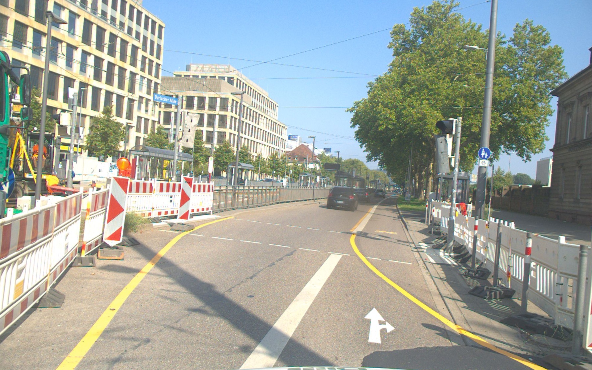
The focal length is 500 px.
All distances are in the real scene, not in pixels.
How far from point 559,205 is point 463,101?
33.3 ft

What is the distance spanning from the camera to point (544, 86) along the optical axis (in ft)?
140

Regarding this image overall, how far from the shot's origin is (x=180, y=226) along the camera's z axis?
11.9 meters

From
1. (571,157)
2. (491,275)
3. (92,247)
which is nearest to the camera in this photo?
(92,247)

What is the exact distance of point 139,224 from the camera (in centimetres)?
1123

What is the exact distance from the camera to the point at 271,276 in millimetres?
7127

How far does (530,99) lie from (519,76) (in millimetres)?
2063

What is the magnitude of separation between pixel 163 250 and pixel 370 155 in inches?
2652

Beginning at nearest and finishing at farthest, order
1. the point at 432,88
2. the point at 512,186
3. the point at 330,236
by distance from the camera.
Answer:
the point at 330,236
the point at 432,88
the point at 512,186

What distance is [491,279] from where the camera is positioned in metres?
7.71

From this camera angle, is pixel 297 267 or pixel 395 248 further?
pixel 395 248

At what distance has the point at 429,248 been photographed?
1220cm

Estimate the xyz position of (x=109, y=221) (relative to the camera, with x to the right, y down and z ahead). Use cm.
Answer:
(-317, 62, 824)

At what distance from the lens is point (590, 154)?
3176 centimetres

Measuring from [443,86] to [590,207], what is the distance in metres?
14.4

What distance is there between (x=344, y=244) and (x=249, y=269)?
4155mm

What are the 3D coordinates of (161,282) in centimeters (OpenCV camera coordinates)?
(-172, 118, 614)

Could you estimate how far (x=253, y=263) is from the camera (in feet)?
26.4

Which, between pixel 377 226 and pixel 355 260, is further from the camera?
pixel 377 226

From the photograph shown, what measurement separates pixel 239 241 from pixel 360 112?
35.9 m

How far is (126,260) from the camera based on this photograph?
7678mm

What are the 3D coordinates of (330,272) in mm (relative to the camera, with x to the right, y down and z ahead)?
(467, 1359, 7867)

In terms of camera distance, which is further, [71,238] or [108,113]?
[108,113]
